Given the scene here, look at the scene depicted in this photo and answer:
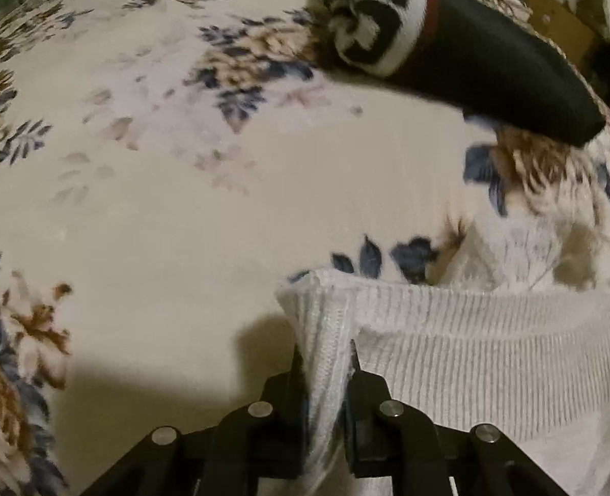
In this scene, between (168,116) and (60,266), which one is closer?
(60,266)

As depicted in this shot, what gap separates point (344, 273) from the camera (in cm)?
14.7

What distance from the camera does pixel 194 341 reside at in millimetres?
139

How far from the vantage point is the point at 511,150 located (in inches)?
8.52

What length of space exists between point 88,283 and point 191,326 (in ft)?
0.230

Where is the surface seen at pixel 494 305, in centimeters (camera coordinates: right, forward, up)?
(9.6, 13.6, -2.8)

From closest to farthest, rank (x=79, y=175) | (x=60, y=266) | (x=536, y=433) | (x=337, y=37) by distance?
1. (x=536, y=433)
2. (x=60, y=266)
3. (x=79, y=175)
4. (x=337, y=37)

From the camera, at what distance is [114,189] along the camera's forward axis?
172 mm

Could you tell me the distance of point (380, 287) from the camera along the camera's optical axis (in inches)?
5.39

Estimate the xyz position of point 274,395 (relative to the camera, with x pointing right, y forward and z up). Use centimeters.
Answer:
(-0.9, 8.4, -4.3)

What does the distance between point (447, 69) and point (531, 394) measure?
0.803ft

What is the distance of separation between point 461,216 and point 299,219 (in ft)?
0.347

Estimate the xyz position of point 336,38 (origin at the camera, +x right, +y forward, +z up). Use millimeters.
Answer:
(23, 221, 178)

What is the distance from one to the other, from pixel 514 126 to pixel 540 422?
0.257 meters

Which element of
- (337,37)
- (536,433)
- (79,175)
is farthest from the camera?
(337,37)

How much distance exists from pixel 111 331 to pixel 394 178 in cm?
19.0

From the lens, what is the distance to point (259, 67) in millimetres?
230

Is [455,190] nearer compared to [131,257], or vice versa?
[131,257]

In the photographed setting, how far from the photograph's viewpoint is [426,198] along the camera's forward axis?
7.43 inches

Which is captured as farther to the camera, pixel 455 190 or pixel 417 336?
pixel 455 190

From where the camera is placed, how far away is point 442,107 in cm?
23.3

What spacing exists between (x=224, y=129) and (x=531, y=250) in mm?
218

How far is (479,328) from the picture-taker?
135 mm
